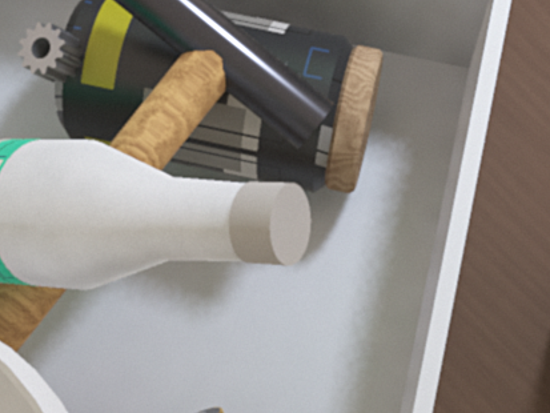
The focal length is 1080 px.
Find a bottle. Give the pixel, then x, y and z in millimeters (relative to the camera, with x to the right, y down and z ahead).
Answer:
(31, 212), at (-92, 2, 412)

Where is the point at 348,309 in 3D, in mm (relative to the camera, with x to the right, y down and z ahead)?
(38, 54, 558)

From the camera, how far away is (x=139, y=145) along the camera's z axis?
0.48 m

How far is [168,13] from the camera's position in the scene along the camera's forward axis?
1.573 ft

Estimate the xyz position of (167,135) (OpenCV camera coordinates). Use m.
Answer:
(-0.047, -0.031, 0.480)

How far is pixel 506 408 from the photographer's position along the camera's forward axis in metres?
0.54

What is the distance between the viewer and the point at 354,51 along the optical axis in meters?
0.53

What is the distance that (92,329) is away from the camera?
559 mm

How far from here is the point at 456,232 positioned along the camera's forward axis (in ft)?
1.47

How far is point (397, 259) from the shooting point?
566 mm

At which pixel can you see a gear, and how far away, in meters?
(51, 52), 0.507 meters

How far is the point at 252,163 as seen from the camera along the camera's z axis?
531 mm

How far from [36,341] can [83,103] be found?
12.6cm
